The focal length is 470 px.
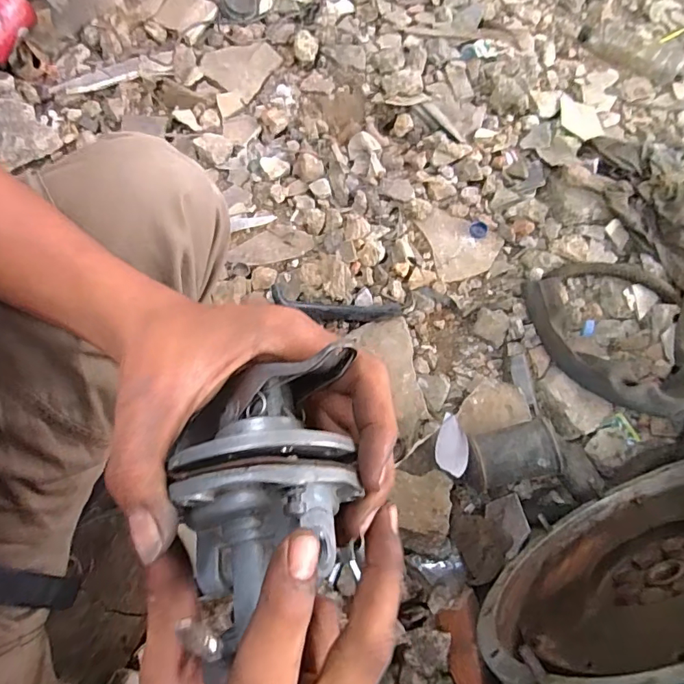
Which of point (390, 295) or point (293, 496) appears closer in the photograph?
point (293, 496)

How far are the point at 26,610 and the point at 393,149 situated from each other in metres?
0.84

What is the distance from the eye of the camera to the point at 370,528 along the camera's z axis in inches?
7.42

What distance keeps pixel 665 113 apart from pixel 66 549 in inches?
46.45

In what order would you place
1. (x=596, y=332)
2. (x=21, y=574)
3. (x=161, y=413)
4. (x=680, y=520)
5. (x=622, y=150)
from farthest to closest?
(x=622, y=150) → (x=596, y=332) → (x=680, y=520) → (x=21, y=574) → (x=161, y=413)

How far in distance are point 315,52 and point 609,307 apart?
28.25 inches

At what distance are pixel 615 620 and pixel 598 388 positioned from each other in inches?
14.07

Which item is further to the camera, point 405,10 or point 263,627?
point 405,10

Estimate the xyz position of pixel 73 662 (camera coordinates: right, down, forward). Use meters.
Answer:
(-0.288, 0.344, 0.506)

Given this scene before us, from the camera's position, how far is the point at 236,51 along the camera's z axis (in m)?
0.90

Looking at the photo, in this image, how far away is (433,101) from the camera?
0.90m

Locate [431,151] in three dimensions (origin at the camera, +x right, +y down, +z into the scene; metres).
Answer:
(0.163, -0.349, 0.866)

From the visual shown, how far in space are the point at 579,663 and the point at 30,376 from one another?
17.68 inches

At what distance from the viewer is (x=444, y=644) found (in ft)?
1.86

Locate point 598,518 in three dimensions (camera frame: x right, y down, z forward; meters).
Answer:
(0.311, 0.214, 0.574)

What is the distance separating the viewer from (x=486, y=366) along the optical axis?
2.455 feet

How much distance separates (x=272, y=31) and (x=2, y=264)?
89.5 cm

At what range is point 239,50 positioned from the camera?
89.7 cm

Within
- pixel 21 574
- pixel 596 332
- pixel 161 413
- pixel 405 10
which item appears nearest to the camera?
pixel 161 413

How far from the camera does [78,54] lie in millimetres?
864

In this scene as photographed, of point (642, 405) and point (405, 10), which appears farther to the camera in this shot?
point (405, 10)

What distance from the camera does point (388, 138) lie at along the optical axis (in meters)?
0.89

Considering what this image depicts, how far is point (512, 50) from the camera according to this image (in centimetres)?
93.9
